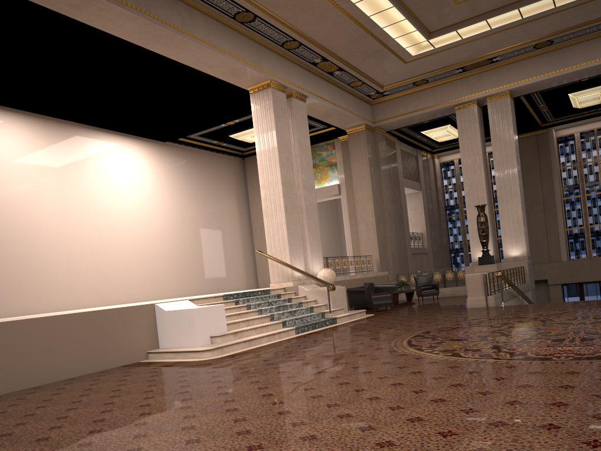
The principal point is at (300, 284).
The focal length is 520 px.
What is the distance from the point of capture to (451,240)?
25.0 metres

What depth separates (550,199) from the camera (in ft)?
72.2

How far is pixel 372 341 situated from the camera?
820 centimetres

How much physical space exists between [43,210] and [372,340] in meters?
10.2

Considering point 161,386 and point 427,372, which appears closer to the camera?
point 427,372

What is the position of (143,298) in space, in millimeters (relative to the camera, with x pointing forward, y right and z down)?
(16471, -5001, 418)

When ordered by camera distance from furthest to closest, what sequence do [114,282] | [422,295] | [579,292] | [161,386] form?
[579,292]
[422,295]
[114,282]
[161,386]

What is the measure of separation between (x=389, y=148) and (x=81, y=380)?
15687 millimetres

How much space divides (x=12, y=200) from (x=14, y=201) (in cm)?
8

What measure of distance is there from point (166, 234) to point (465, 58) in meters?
11.1

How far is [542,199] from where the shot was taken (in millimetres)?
22143

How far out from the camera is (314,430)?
145 inches

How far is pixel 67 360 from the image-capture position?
7789 millimetres

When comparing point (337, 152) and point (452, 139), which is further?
point (452, 139)

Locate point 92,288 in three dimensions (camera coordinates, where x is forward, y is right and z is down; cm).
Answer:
(1493, -601, 11)

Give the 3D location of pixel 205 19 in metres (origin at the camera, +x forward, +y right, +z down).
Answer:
(11.31, -2.09, -5.80)

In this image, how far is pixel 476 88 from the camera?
16.7 metres

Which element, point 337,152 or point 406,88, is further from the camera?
point 337,152

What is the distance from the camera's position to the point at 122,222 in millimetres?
16029

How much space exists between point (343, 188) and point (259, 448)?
17123 millimetres

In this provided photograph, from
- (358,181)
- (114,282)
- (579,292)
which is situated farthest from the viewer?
(579,292)

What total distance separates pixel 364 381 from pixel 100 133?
44.7ft

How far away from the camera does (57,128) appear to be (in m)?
14.4
